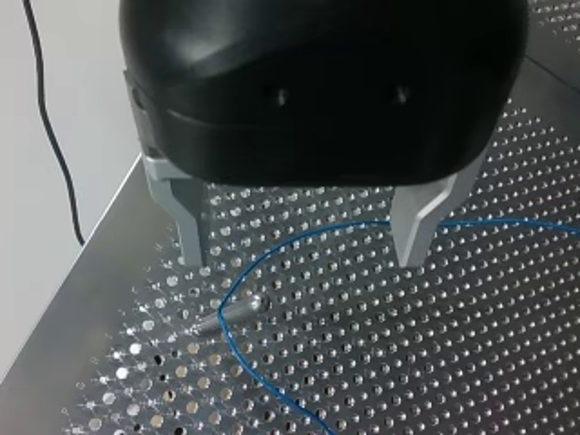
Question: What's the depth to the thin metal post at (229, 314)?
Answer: About 44.8 cm.

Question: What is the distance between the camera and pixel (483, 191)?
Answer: About 57.6 cm.

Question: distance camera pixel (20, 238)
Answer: About 50.3 cm.

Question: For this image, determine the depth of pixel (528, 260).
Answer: About 57.3 cm.

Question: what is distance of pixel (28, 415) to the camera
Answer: About 38.0 cm.

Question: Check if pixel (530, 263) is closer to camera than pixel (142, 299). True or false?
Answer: False.

